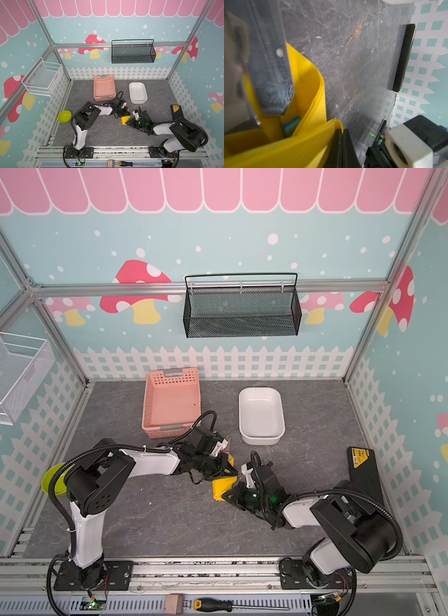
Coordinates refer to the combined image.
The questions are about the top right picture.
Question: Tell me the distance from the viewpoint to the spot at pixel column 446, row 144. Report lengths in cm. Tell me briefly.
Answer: Roughly 7.1 cm.

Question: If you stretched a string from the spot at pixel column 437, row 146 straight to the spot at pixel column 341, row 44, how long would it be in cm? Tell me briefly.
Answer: Roughly 11.3 cm.

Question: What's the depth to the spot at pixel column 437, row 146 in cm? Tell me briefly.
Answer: Roughly 7.1 cm from the viewpoint.

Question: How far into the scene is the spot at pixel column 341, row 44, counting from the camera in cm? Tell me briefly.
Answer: About 8.9 cm from the camera.

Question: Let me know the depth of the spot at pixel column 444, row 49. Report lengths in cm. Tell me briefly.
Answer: The spot at pixel column 444, row 49 sits about 35.0 cm away.

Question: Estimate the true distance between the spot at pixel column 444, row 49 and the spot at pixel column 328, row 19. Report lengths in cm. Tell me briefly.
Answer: I'd say 53.9 cm.

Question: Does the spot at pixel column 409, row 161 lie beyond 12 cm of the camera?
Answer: no

